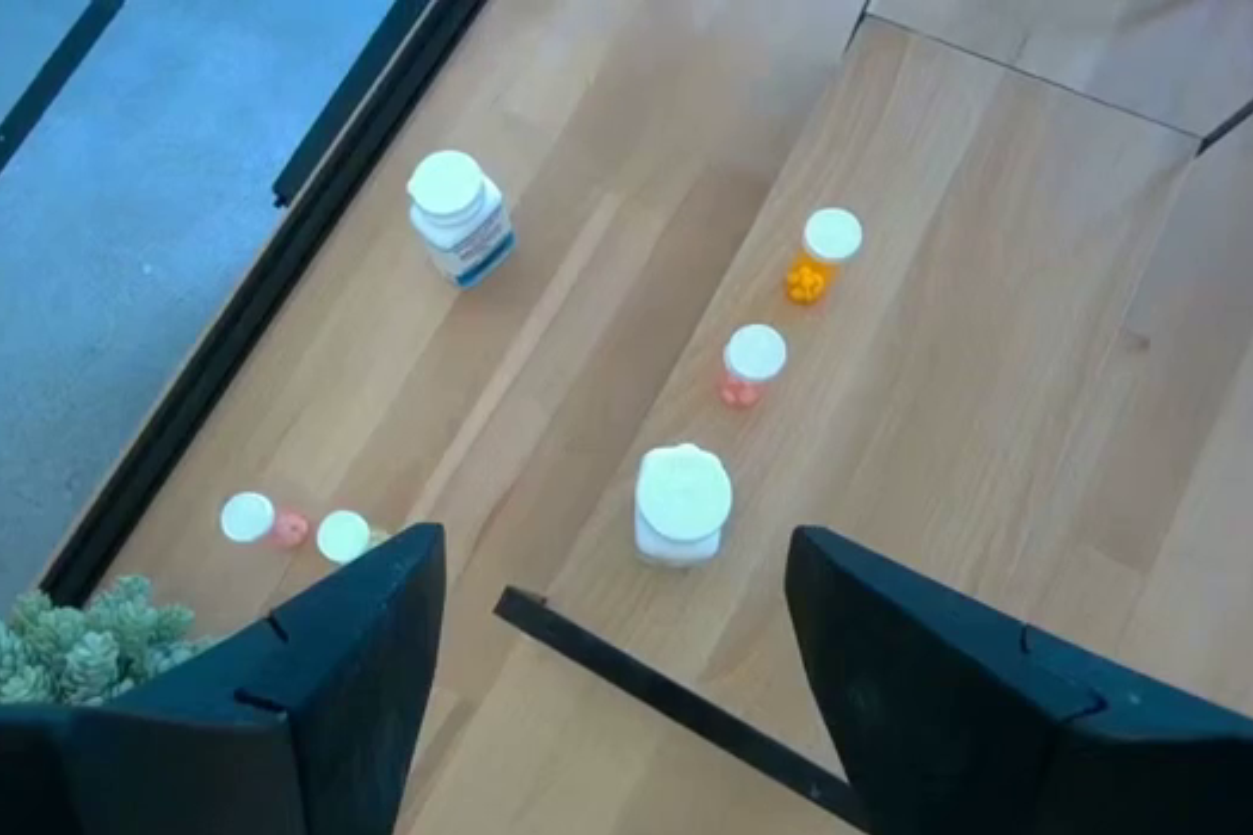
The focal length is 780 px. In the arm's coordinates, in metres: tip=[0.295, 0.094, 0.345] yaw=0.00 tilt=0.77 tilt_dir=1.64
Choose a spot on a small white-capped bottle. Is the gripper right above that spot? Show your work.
Small white-capped bottle: at (461, 223)
Spot straight below the gripper: (611, 691)
Error right in the image ≈ -0.074 m
Error up in the image ≈ 0.257 m
Image right, in the arm's axes = (cos(yaw), sin(yaw)) = (cos(0.00), sin(0.00)) = (1.000, 0.000)
Image up, in the arm's axes = (-sin(yaw), cos(yaw)) = (0.000, 1.000)
Move = error right * image right + error up * image up = -0.074 * (1.000, 0.000) + 0.257 * (0.000, 1.000) = (-0.074, 0.257) m
Goal = tip + move = (0.295, 0.094) + (-0.074, 0.257) = (0.221, 0.351) m
Length of the move = sqrt((-0.074)^2 + 0.257^2) = 0.267 m
Lined up (within 0.02 m)? 0.267 >= 0.02, so no
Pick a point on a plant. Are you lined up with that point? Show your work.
Plant: at (58, 654)
Spot straight below the gripper: (611, 691)
Error right in the image ≈ -0.244 m
Error up in the image ≈ 0.023 m
Image right, in the arm's axes = (cos(yaw), sin(yaw)) = (cos(0.00), sin(0.00)) = (1.000, 0.000)
Image up, in the arm's axes = (-sin(yaw), cos(yaw)) = (0.000, 1.000)
Move = error right * image right + error up * image up = -0.244 * (1.000, 0.000) + 0.023 * (0.000, 1.000) = (-0.244, 0.023) m
Goal = tip + move = (0.295, 0.094) + (-0.244, 0.023) = (0.051, 0.117) m
Length of the move = sqrt((-0.244)^2 + 0.023^2) = 0.245 m
Lined up (within 0.02 m)? 0.245 >= 0.02, so no
